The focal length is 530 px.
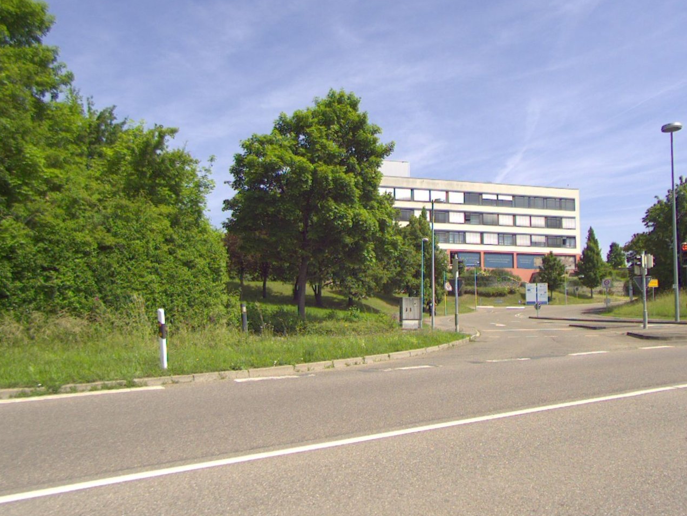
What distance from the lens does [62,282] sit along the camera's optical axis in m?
14.1

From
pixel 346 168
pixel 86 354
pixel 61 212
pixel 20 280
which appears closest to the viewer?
pixel 86 354

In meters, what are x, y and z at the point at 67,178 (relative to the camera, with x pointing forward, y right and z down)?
(14.78, -7.82, -2.16)

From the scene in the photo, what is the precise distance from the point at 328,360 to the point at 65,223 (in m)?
8.87

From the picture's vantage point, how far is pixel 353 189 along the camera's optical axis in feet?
67.2

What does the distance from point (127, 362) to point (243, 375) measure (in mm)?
1911

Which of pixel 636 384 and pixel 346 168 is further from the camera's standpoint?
pixel 346 168

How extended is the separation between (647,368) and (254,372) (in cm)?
727

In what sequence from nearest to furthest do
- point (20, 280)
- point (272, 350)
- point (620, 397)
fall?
1. point (620, 397)
2. point (272, 350)
3. point (20, 280)

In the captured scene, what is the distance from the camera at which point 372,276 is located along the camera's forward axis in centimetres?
4220

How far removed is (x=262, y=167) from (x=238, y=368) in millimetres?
11868

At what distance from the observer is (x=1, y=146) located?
51.2ft

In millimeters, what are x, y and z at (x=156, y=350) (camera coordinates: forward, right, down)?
(9472, -3412, 1624)

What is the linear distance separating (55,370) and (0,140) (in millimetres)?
10782

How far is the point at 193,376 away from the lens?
851 centimetres

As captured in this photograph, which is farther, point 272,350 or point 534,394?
point 272,350

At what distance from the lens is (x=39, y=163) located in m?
15.3

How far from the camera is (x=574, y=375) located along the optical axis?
29.8 feet

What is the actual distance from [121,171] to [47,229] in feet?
22.4

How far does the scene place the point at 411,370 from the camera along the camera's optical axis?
9402 millimetres

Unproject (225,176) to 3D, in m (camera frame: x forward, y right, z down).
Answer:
(22.91, -5.10, -3.37)

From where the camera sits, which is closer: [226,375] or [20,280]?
[226,375]

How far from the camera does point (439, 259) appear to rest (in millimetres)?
60506
